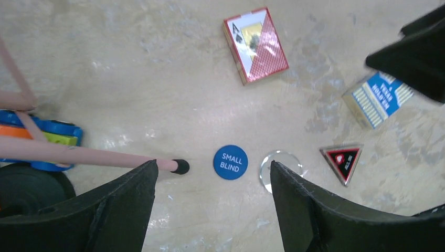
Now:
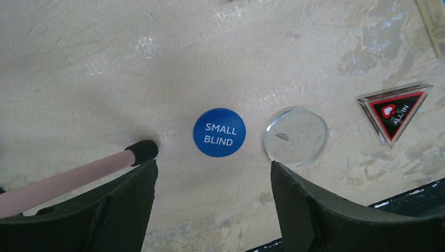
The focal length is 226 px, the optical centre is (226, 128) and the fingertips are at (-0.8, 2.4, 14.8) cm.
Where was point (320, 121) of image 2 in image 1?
[297, 162]
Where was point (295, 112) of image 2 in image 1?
[280, 153]
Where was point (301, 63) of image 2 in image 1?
[282, 123]
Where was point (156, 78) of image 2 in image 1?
[196, 121]
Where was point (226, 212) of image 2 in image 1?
[228, 232]
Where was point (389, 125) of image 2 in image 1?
[342, 169]
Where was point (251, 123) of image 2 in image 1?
[252, 158]
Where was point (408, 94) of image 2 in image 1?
[350, 149]
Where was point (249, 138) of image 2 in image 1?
[249, 168]
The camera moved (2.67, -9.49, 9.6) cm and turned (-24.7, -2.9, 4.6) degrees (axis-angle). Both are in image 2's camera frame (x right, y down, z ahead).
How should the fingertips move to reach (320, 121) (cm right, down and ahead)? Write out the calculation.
Same point in image 1: (297, 162)
Lens distortion: small
Without the rotation = (297, 162) rotated by (24.7, 2.9, -4.6) degrees = (311, 56)
Shift in y = 56 - 121 = -65 px
Pixels from centre = 56 - 128 = -72 px
Depth = (focal length * move down - pixels from centre * move ahead) / shift = (226 * (-9.49) - (-72) * 9.6) / (-65) = (-2144.74 - (-691.2)) / (-65) = -1453.54 / (-65) = 22.4 cm
Right of the camera ~ 9.4 cm
Down from the camera ~ -0.6 cm
From the fingertips = (right, down, depth) - fingertips = (9.4, -0.6, 22.4) - (-0.8, 2.4, 14.8) = (10.2, -3.0, 7.6) cm
Between the fingers? no
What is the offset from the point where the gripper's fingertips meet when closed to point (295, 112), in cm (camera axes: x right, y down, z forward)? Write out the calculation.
Same point in image 1: (280, 153)
Lens distortion: small
Without the rotation = (280, 153) rotated by (24.7, 2.9, -4.6) degrees = (293, 47)
Shift in y = 47 - 112 = -65 px
Pixels from centre = 47 - 128 = -81 px
Depth = (focal length * move down - pixels from centre * move ahead) / shift = (226 * (-9.49) - (-81) * 9.6) / (-65) = (-2144.74 - (-777.6)) / (-65) = -1367.14 / (-65) = 21.0 cm
Right of the camera = (x - centre x) * depth / focal length = (295 - 226) * 21.0 / 226 = 6.4 cm
Down from the camera = (y - centre y) * depth / focal length = (112 - 128) * 21.0 / 226 = -1.5 cm
From the fingertips = (right, down, depth) - fingertips = (6.4, -1.5, 21.0) - (-0.8, 2.4, 14.8) = (7.2, -3.9, 6.2) cm
Between the fingers? no
